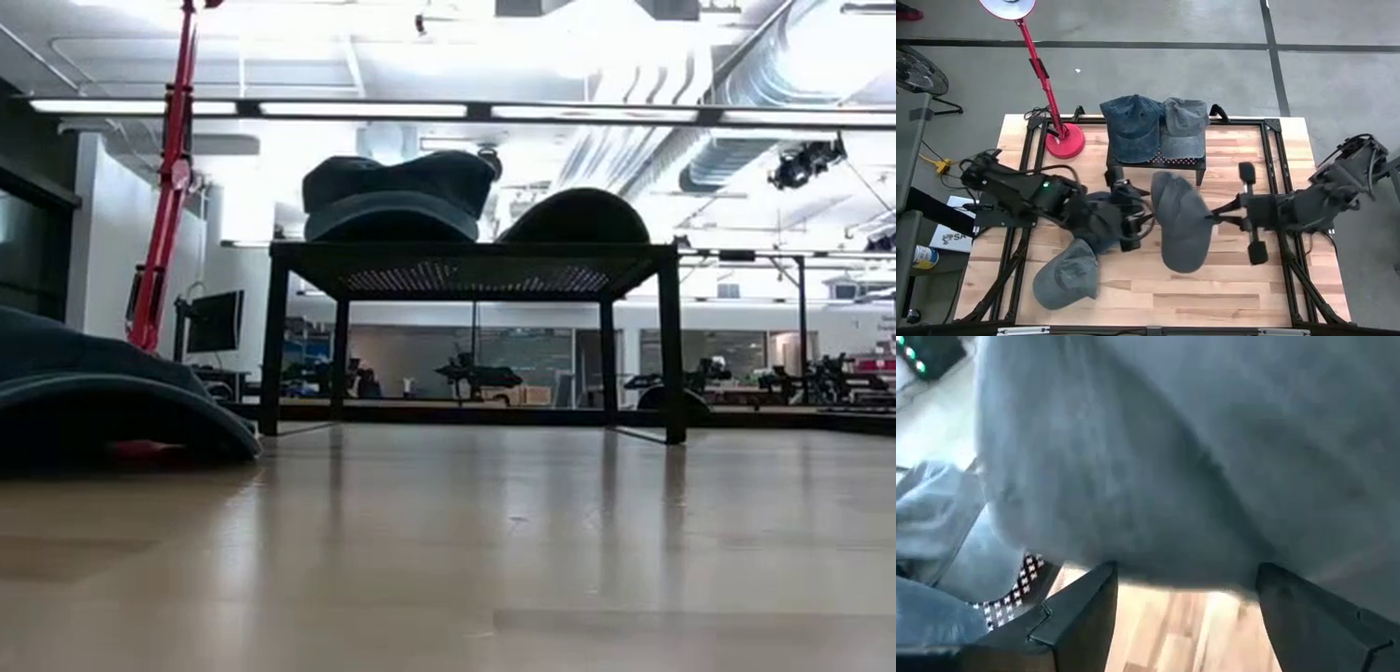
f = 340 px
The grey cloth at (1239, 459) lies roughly 4.3 centimetres from the fingertips.
